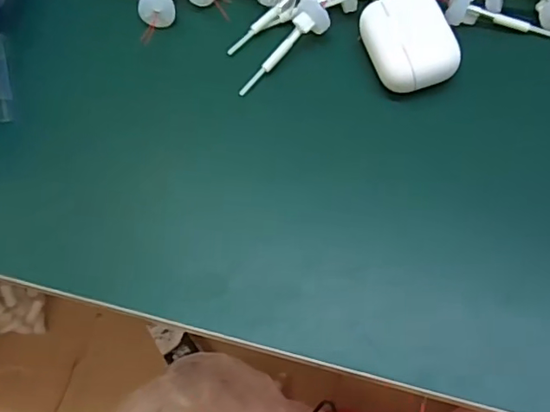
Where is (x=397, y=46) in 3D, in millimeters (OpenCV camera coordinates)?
(68, -84, 291)

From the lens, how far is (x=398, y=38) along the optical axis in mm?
292

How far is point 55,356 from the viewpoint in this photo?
40.44 inches

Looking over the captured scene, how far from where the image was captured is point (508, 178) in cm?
30.3

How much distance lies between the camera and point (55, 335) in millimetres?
1036

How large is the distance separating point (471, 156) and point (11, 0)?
0.984 feet

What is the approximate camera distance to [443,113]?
309 millimetres

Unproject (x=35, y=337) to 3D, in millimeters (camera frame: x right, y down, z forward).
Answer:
(-466, 266, 1045)

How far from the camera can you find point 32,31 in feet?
1.191

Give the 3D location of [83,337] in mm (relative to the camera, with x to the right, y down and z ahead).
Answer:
(-369, 262, 1027)

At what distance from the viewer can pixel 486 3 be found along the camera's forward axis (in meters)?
0.315

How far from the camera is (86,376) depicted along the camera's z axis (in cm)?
101.4

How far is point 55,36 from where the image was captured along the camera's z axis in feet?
1.186
